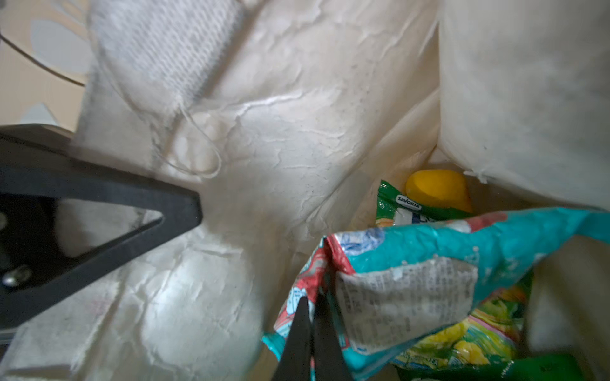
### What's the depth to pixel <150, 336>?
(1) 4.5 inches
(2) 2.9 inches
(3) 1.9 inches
(1)

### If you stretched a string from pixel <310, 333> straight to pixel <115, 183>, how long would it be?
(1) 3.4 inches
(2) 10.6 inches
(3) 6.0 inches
(1)

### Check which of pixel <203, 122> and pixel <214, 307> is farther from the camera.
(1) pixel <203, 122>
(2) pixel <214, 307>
(2)

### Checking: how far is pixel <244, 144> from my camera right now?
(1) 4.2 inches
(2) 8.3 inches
(1)

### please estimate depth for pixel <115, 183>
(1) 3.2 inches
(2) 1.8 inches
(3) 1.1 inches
(1)

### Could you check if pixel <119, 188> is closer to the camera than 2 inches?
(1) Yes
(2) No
(2)

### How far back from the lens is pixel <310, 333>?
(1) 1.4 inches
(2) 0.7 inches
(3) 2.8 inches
(3)

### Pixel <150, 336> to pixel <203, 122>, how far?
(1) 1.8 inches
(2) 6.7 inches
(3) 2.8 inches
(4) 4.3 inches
(4)

